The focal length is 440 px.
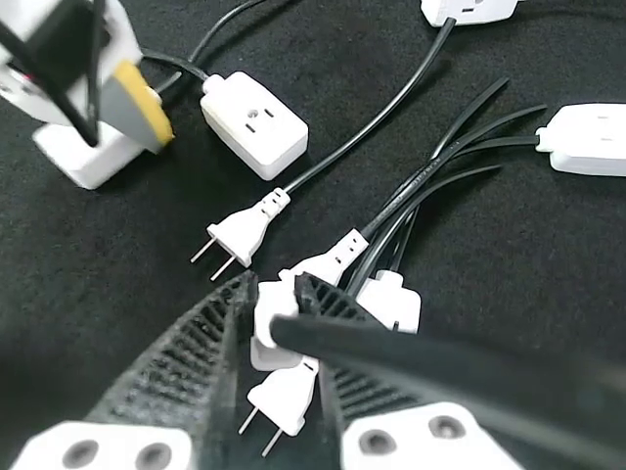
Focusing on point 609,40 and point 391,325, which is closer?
point 391,325

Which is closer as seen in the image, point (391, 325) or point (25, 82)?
point (25, 82)

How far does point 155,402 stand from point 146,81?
201 millimetres

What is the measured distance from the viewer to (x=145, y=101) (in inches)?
7.09

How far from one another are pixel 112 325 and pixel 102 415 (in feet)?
0.408

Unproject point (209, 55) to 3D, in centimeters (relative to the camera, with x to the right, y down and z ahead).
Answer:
(-5.4, -9.5, 24.5)

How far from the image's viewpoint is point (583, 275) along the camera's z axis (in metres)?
0.197

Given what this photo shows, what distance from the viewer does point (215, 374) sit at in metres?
0.090

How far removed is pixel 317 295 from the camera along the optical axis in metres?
0.118

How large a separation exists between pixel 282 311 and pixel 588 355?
14.4cm

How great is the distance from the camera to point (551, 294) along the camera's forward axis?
19.5cm

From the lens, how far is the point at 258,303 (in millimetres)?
119

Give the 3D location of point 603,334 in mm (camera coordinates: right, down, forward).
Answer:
(125, 45, 188)

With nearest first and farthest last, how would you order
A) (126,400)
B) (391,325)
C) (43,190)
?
1. (126,400)
2. (391,325)
3. (43,190)

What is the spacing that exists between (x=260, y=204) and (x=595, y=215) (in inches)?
6.11

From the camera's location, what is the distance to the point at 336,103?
0.232 metres

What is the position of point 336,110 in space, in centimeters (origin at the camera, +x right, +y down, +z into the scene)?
(1.5, -6.1, 23.1)

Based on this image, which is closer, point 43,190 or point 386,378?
point 386,378

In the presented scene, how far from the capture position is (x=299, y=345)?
10.3cm

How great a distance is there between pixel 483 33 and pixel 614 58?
7.1 cm

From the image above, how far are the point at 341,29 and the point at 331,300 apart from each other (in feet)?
0.610

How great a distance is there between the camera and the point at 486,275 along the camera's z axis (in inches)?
7.80

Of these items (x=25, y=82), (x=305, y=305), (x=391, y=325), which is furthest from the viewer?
(x=391, y=325)
